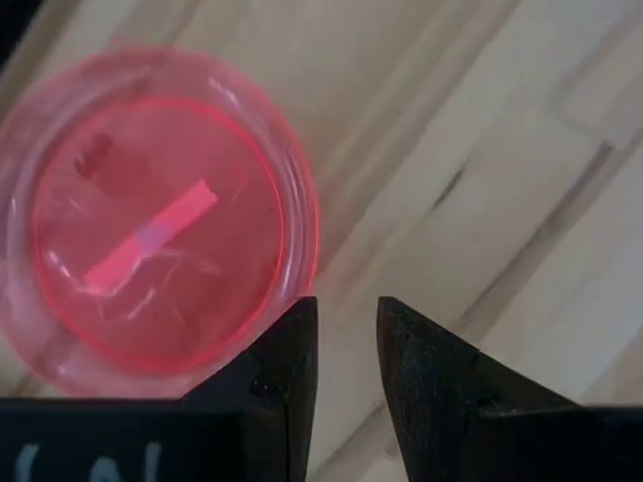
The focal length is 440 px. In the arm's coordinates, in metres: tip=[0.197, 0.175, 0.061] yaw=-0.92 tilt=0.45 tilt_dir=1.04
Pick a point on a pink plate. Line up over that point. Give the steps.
Pink plate: at (145, 229)
Where the gripper would land: (371, 302)
Error right in the picture ≈ -0.099 m
Error up in the picture ≈ 0.032 m
Picture right, in the arm's axes = (cos(yaw), sin(yaw)) = (cos(-0.92), sin(-0.92)) = (0.606, -0.796)
Picture up, in the arm's axes = (-sin(yaw), cos(yaw)) = (0.796, 0.606)
Move = error right × picture right + error up × picture up = -0.099 × (0.606, -0.796) + 0.032 × (0.796, 0.606) = (-0.035, 0.098) m
New position = tip + move = (0.197, 0.175) + (-0.035, 0.098) = (0.162, 0.273) m
Distance to move = √((-0.035)² + 0.098²) = 0.104 m
Lined up before the move (within 0.02 m)? 0.104 ≥ 0.02, so no
